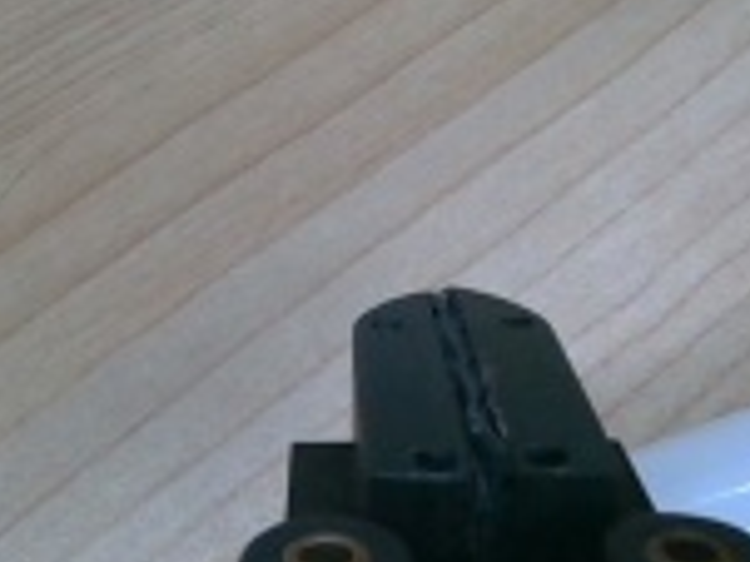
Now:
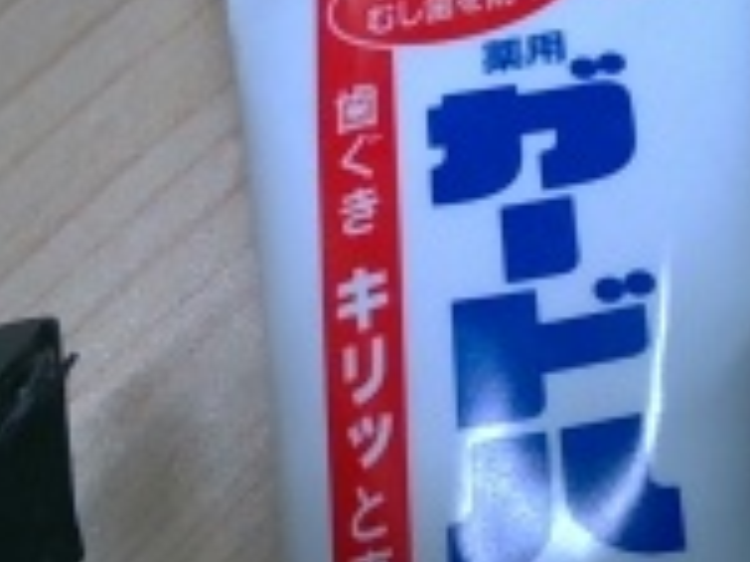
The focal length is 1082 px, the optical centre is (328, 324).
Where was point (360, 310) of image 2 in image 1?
out of view
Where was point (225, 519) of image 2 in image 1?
out of view
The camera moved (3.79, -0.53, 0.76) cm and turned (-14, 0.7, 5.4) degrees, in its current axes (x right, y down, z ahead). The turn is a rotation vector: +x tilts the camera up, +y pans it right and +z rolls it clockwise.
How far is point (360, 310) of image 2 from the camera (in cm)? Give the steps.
Match in image 1: out of view, so can't triangulate
Estimated depth: about 9.7 cm
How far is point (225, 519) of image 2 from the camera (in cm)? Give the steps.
Match in image 1: out of view, so can't triangulate
Estimated depth: about 11.9 cm
